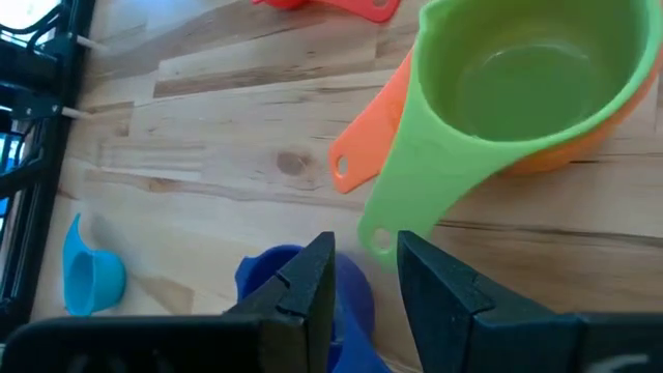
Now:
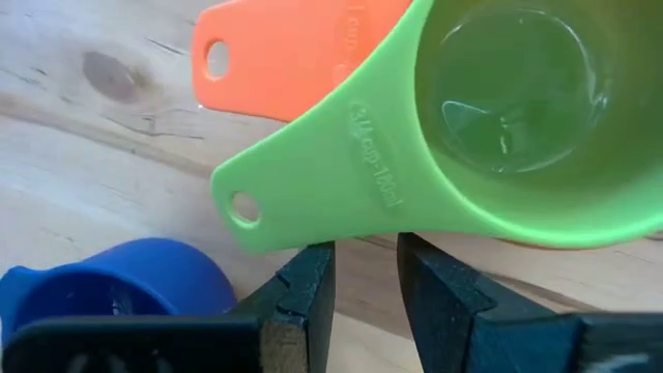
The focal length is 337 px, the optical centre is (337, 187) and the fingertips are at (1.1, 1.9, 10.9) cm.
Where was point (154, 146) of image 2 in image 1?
[314, 196]
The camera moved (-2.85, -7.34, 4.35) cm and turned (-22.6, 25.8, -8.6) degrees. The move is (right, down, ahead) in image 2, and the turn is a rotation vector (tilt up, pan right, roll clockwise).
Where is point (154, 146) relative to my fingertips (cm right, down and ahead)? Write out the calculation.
Same point in image 1: (314, 196)
Lens distortion: small
Corrected for the turn = (314, 196) rotated by (22.6, -25.8, 8.6) degrees = (144, 27)
Disparity in y = 27 - 146 = -119 px
Pixels from centre = 27 - 187 = -160 px
Depth = (focal length * move down - pixels from centre * move ahead) / disparity = (337 * (-7.34) - (-160) * 4.35) / (-119) = (-2473.58 - (-696)) / (-119) = -1777.58 / (-119) = 14.9 cm
Right of the camera = (x - centre x) * depth / focal length = (154 - 337) * 14.9 / 337 = -8.1 cm
Down from the camera = (y - centre y) * depth / focal length = (146 - 187) * 14.9 / 337 = -1.8 cm
From the fingertips = (right, down, depth) - fingertips = (-8.1, -1.8, 14.9) - (1.1, 1.9, 10.9) = (-9.2, -3.7, 4.0) cm
Between the fingers? no
